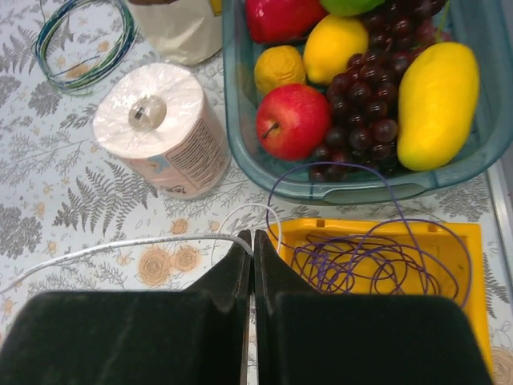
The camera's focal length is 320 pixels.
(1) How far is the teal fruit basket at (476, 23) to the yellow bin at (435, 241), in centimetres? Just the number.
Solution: 20.2
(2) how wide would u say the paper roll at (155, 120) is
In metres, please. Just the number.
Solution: 0.101
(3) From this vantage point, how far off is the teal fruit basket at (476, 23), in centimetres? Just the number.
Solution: 28.3
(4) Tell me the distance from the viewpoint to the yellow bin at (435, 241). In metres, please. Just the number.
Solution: 0.261
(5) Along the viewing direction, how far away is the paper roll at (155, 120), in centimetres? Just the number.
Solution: 29.3
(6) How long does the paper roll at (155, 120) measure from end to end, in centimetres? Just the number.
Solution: 14.2
